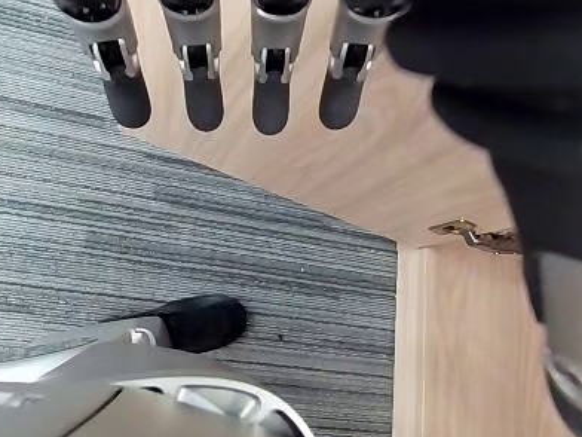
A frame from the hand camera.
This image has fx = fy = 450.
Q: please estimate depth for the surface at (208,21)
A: 12.5 cm
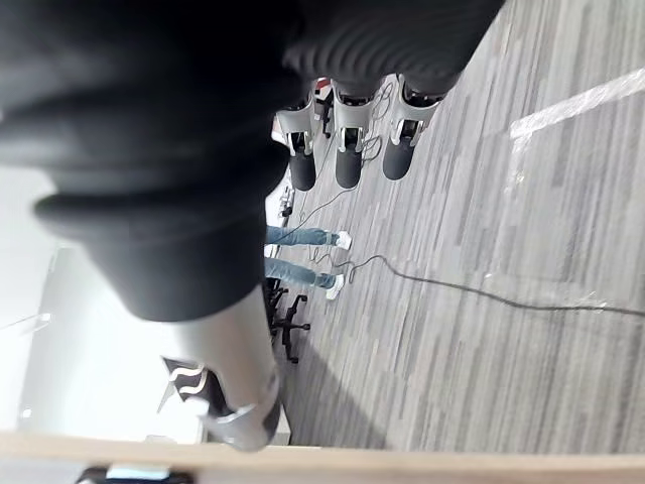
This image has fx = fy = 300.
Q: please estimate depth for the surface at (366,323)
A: 158.6 cm
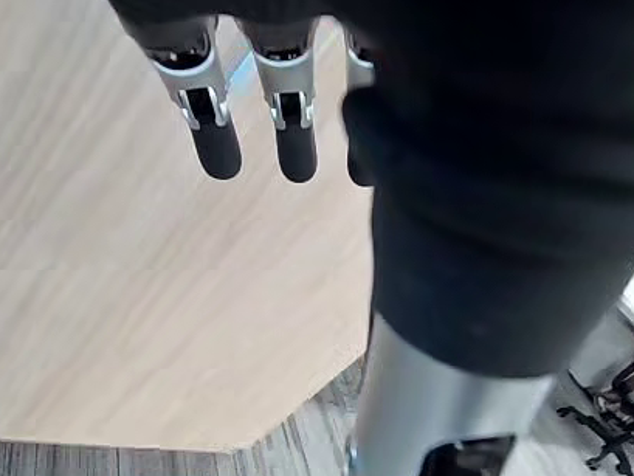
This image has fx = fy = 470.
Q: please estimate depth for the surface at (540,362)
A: 6.7 cm
